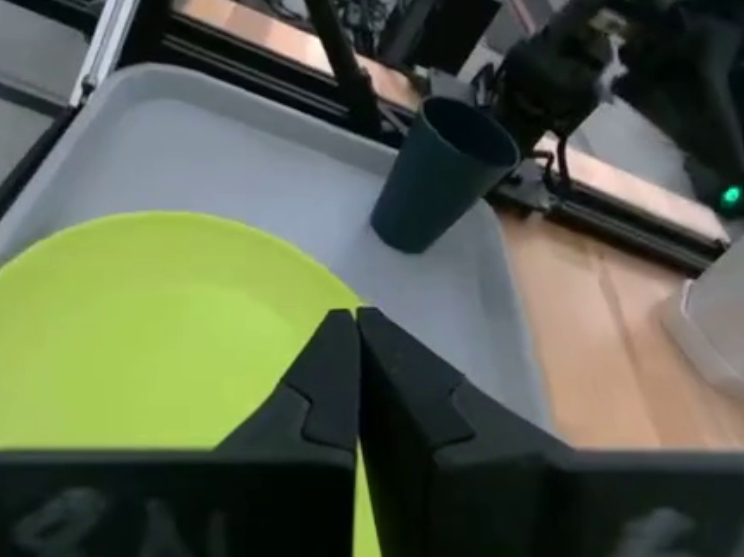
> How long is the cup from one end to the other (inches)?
Roughly 4.8 inches at its longest.
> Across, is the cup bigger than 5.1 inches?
No
